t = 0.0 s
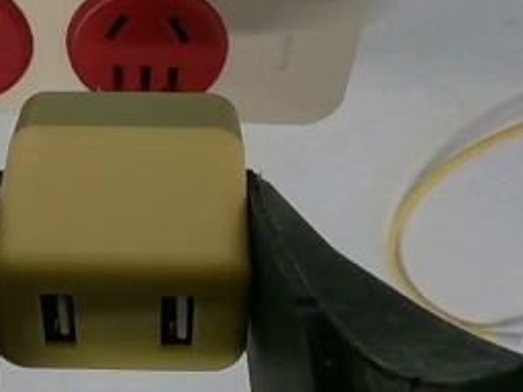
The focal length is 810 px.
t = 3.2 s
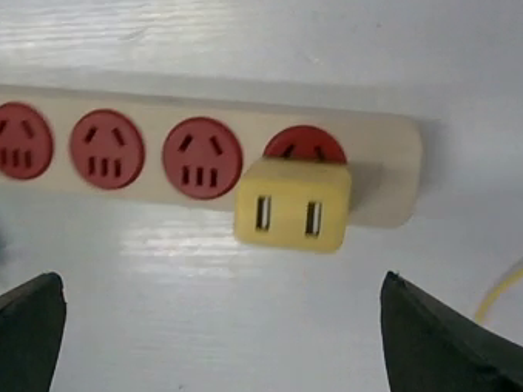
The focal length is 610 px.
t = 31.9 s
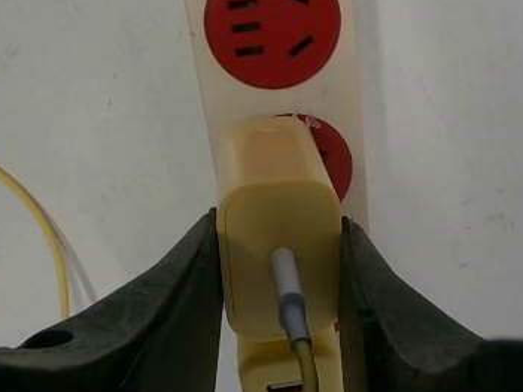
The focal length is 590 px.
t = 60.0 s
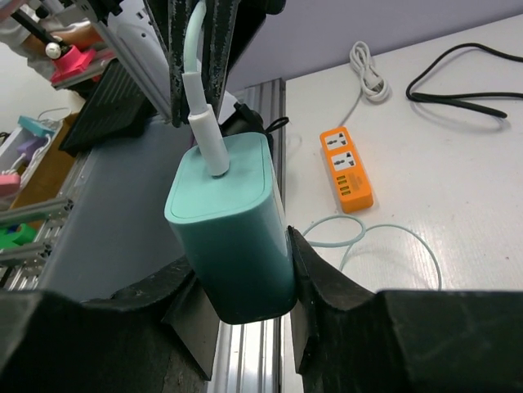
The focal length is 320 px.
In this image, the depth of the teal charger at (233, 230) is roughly 8.7 centimeters.
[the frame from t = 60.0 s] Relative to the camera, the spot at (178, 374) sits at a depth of 7.7 centimeters.
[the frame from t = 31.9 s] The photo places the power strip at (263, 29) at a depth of 15.3 centimeters.
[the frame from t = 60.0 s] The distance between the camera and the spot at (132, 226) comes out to 64.1 centimeters.
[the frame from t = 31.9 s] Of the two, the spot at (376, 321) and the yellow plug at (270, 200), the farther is the yellow plug at (270, 200).
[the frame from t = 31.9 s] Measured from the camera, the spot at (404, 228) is 21.7 centimeters away.
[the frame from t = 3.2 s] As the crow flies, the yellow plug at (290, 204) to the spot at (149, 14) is 12.9 centimeters.
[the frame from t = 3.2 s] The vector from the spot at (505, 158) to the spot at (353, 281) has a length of 8.9 centimeters.
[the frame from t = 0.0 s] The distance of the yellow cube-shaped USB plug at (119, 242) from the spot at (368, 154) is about 14.2 centimeters.
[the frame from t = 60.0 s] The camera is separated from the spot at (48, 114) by 127.2 centimeters.
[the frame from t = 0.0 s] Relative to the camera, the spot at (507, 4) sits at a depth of 21.3 centimeters.
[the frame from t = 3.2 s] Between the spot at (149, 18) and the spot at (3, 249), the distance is 15.0 centimeters.
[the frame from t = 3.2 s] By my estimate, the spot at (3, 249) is 32.9 centimeters from the camera.
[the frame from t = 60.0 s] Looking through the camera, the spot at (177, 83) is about 8.9 centimeters away.
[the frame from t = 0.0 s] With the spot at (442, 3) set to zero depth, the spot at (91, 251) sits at -9.1 centimeters.
